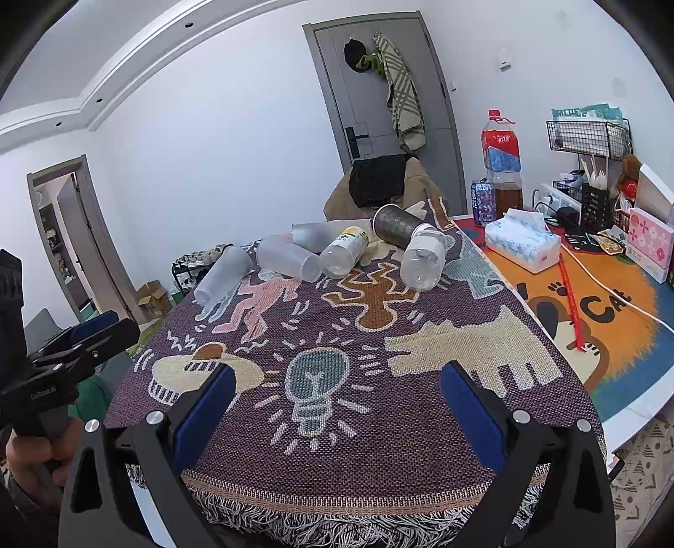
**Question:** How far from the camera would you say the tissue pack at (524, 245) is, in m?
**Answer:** 0.351

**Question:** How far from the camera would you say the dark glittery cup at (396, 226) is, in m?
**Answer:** 0.507

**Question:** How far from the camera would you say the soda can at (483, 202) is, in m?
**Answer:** 0.523

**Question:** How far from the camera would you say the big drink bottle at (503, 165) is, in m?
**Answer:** 0.481

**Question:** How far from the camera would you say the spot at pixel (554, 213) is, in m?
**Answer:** 0.494

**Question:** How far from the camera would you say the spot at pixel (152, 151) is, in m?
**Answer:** 1.631

